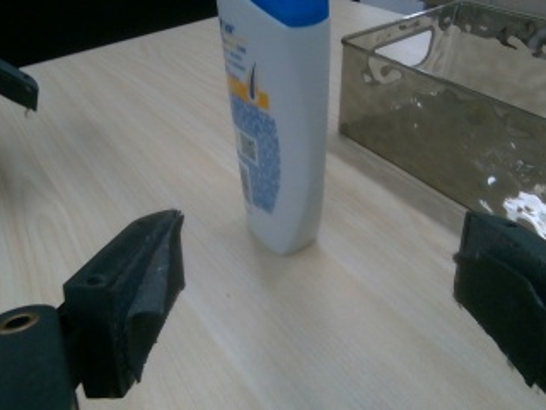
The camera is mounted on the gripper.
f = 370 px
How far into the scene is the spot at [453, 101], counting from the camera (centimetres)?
21.0 centimetres
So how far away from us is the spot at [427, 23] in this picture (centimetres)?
31.2 centimetres
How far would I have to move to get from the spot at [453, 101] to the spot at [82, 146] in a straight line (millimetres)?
288 millimetres
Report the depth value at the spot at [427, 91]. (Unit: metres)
0.221 metres
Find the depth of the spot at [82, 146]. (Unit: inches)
12.6 inches
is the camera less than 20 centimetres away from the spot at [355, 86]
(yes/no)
no
